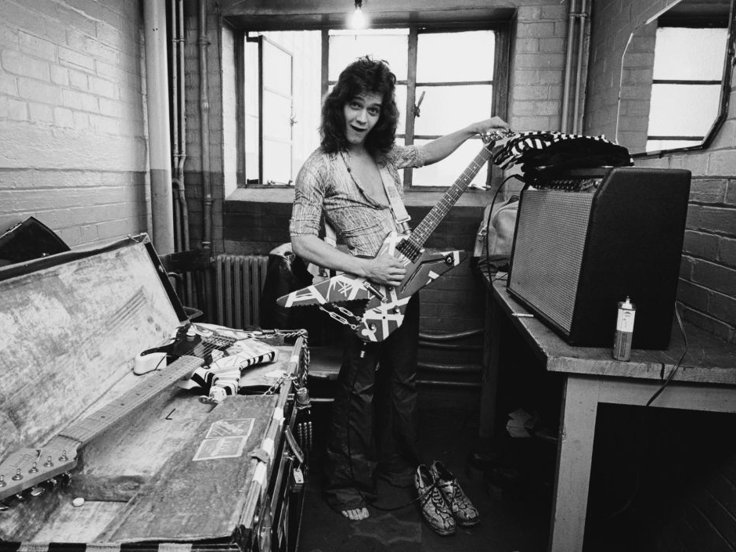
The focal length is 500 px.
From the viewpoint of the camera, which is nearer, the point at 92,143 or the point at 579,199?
the point at 579,199

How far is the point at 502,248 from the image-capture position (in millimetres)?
2762

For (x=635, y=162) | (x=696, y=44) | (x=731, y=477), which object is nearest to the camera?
(x=731, y=477)

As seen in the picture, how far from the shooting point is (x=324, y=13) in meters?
3.25

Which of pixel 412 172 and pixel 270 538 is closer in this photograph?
pixel 270 538

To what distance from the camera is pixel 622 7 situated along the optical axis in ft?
8.67

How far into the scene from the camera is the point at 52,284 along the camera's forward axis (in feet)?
5.02

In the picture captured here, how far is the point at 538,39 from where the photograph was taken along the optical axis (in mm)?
3151

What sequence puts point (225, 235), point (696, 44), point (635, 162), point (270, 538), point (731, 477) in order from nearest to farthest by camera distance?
point (270, 538)
point (731, 477)
point (696, 44)
point (635, 162)
point (225, 235)

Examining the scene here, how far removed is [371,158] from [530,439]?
5.91 ft

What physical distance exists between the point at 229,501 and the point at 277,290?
1.80 m

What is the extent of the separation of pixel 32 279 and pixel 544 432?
7.93 ft

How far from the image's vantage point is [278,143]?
13.2 feet

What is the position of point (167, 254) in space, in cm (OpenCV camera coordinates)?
(-124, -13, 303)

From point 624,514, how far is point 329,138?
2.10 m

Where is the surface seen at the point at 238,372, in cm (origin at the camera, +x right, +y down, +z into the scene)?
(-42, 31, 160)

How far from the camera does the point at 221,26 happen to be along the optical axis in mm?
3311

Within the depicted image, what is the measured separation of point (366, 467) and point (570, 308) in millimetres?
1262

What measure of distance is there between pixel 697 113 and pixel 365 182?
128 centimetres

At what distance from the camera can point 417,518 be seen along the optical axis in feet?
7.41

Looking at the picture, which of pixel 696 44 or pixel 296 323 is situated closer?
pixel 696 44

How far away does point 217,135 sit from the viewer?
135 inches

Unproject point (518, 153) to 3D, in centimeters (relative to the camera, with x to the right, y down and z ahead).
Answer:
(57, -47, 194)
